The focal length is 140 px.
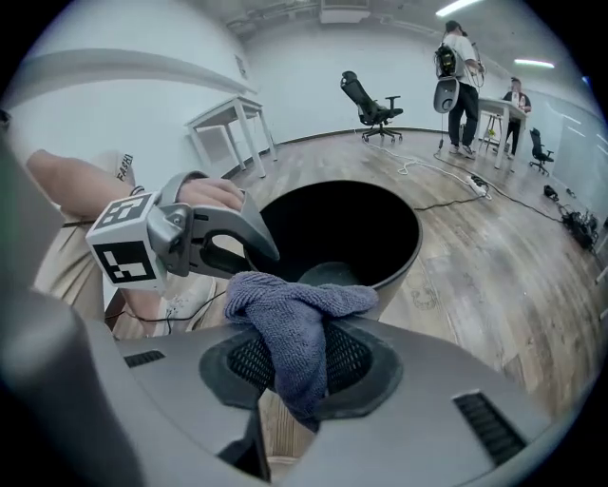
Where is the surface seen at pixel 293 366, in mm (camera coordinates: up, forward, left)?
(-79, 74, 6)

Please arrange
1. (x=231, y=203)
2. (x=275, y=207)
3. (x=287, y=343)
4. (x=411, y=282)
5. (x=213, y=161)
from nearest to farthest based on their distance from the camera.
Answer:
(x=287, y=343), (x=231, y=203), (x=275, y=207), (x=411, y=282), (x=213, y=161)

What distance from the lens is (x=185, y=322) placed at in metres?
0.304

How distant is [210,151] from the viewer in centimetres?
136.0

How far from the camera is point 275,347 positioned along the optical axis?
75mm

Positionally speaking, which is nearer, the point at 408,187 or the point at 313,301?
the point at 313,301

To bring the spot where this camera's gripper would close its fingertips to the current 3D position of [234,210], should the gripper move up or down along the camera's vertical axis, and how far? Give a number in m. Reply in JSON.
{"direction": "up", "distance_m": 0.082}

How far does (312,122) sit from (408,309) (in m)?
3.836

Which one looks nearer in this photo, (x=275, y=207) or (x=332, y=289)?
(x=332, y=289)

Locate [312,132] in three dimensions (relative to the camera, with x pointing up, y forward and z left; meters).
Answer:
(2.570, 2.917, -0.237)

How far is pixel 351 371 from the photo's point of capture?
0.062m

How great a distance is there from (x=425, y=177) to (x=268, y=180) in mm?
1219

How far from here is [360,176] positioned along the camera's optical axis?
2.811ft

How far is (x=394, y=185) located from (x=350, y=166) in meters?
0.459

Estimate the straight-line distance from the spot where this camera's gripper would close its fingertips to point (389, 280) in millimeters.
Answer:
85

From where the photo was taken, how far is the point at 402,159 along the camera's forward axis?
3.300 feet

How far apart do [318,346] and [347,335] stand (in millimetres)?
24

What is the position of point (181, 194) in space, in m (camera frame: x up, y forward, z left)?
(0.047, 0.115, 0.120)

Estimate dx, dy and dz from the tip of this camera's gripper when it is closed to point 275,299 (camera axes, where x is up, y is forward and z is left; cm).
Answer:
(1.9, -2.6, 0.9)

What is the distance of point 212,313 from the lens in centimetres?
37.3

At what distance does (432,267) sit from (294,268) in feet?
1.290

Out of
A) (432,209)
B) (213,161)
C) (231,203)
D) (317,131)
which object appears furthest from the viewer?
(317,131)

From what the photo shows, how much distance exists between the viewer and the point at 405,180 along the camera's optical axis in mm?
718

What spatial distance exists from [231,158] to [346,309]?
2341 millimetres

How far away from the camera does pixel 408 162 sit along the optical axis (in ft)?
3.077

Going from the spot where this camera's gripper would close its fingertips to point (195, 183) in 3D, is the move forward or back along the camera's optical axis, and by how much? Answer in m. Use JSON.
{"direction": "forward", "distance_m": 0.025}

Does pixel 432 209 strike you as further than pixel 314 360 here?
Yes
